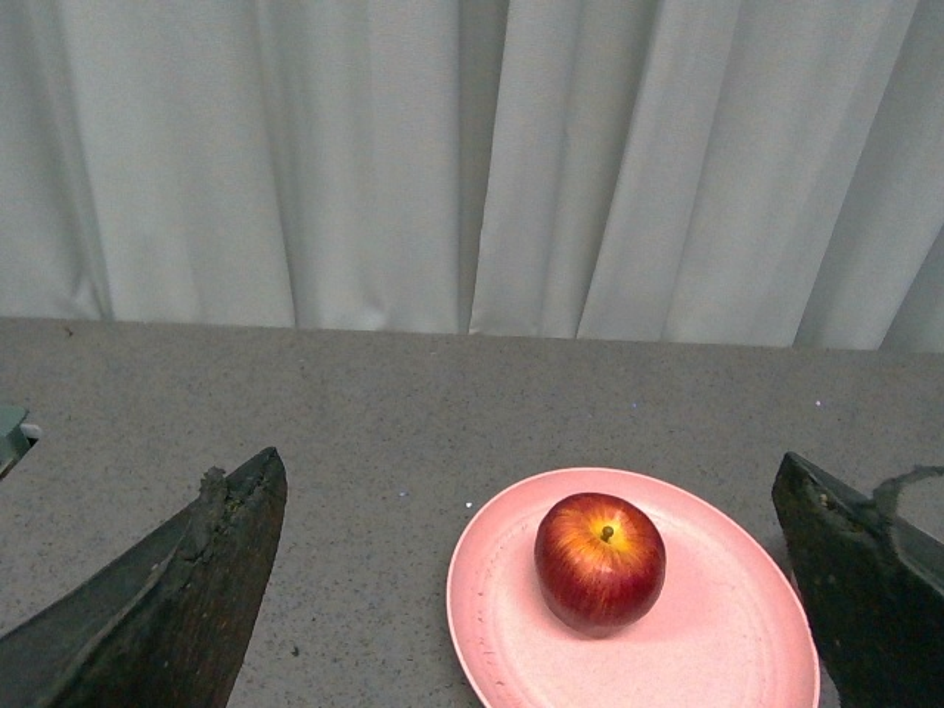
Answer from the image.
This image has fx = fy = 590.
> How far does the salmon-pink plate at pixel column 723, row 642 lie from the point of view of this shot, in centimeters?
37.0 centimeters.
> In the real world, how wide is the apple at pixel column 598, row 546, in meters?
0.076 meters.
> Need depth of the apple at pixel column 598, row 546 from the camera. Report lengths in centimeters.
34.4 centimeters.
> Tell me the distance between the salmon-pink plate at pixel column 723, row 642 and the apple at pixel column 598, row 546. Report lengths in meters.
0.113 meters.
